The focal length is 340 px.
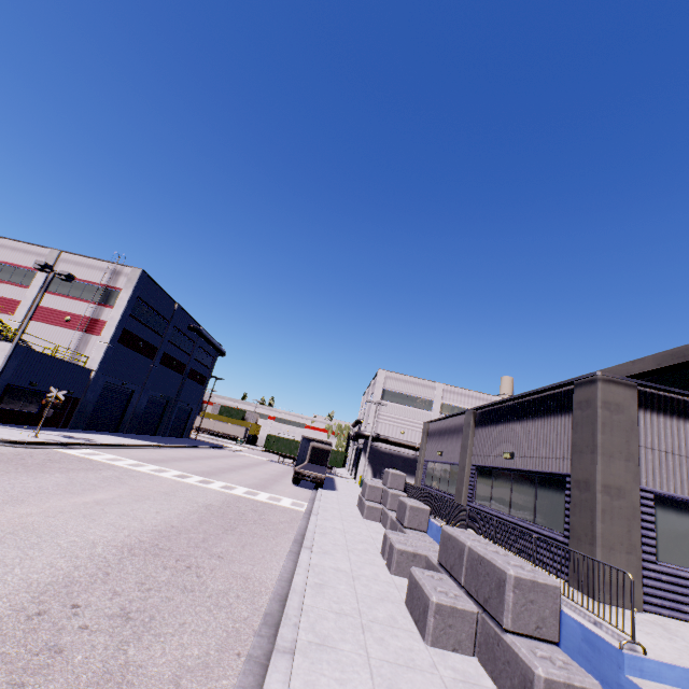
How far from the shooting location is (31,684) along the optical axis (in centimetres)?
411

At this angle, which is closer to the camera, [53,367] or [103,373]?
[53,367]

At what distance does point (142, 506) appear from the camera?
1238cm

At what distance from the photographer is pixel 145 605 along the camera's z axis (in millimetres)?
6289

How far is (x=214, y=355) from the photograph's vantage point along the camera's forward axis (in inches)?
2147

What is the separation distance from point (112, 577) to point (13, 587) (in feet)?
5.13

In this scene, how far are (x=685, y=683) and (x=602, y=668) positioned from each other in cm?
97

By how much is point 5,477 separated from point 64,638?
34.1ft

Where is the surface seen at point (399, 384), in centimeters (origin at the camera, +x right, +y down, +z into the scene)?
(750, 546, 4662)

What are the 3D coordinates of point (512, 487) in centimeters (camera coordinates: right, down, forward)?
(588, 498, 1202)

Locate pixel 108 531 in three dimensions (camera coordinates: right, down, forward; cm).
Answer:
(-640, 506, 934)

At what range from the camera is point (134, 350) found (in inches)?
1341

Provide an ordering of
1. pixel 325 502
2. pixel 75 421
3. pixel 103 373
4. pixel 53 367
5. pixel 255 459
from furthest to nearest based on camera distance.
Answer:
pixel 255 459, pixel 103 373, pixel 75 421, pixel 53 367, pixel 325 502

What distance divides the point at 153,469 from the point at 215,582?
15.0 meters

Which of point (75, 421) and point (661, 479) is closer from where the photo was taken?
point (661, 479)

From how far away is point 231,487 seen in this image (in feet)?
68.1

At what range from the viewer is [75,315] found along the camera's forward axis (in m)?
30.8

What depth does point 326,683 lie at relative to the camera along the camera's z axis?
195 inches

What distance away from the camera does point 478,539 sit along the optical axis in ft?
28.2

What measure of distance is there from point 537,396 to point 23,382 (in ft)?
99.5

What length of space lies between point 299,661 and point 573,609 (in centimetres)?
497

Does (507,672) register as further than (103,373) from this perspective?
No

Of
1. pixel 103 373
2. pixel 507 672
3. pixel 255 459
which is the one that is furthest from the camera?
pixel 255 459
